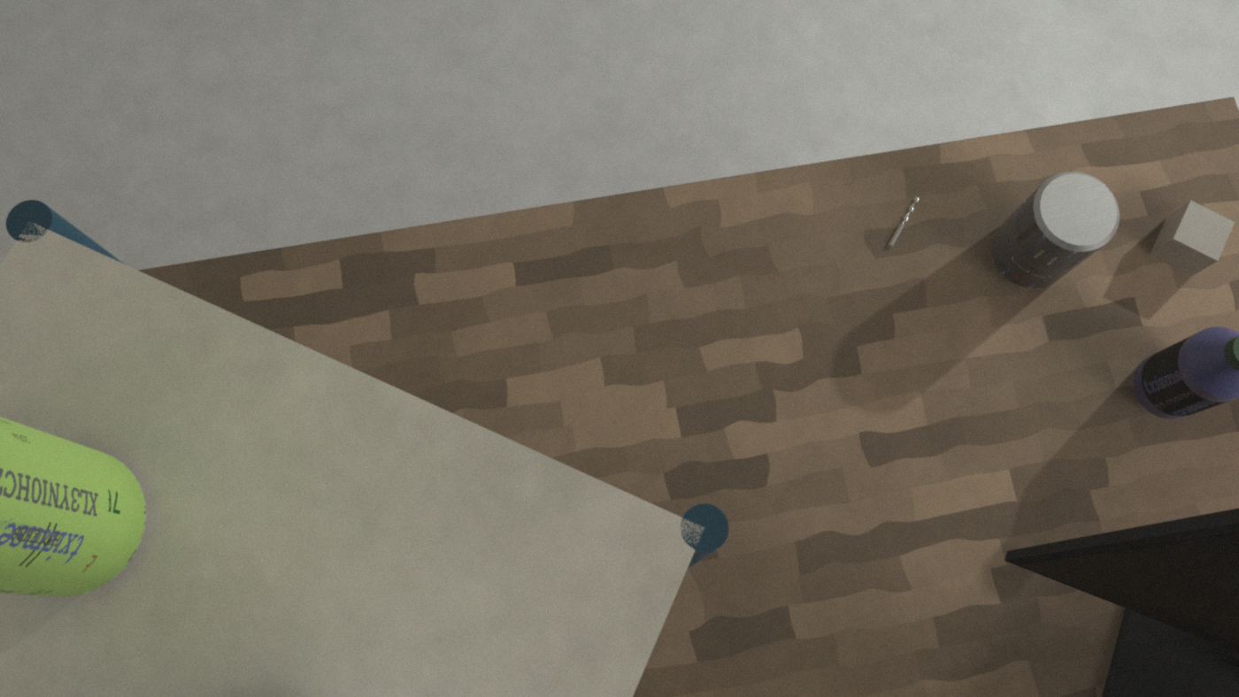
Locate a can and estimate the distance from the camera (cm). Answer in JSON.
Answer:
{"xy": [1055, 230], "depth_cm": 89.7}

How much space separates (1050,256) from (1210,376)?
0.16 meters

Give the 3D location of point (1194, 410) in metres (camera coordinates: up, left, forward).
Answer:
(-0.055, -0.507, 0.930)

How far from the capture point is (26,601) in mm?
380

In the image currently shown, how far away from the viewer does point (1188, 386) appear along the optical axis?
894 mm

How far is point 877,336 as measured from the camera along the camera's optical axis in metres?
0.98

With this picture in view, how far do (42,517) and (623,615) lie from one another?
0.19 meters

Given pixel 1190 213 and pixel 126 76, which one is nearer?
pixel 1190 213

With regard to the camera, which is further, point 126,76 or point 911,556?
point 126,76

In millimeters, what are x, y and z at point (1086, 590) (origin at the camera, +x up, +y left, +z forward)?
(-183, -354, 799)

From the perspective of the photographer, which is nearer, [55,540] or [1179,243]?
[55,540]

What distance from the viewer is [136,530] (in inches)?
14.82

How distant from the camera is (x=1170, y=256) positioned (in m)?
0.99

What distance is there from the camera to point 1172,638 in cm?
91.0

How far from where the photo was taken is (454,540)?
0.39 m

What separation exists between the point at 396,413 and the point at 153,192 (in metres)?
1.65

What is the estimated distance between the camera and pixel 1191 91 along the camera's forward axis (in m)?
1.93

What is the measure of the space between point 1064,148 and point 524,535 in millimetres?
846
